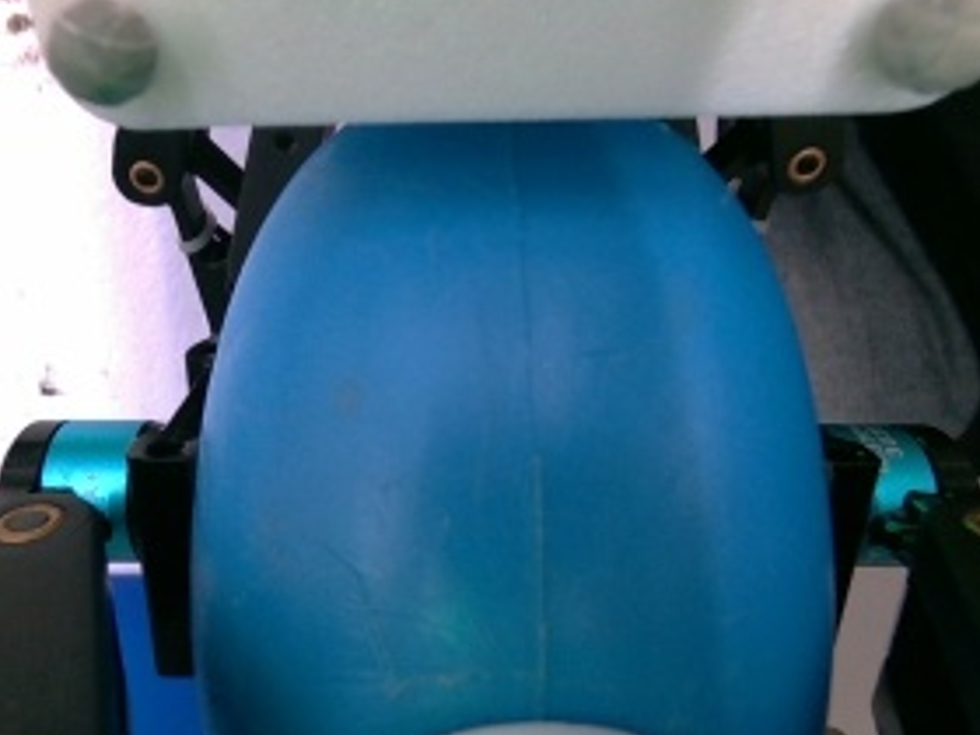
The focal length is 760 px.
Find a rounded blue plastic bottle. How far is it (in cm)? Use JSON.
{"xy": [516, 537], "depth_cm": 6.1}
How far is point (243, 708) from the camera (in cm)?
6.6
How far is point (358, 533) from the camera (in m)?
0.06
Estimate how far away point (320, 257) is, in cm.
7.0
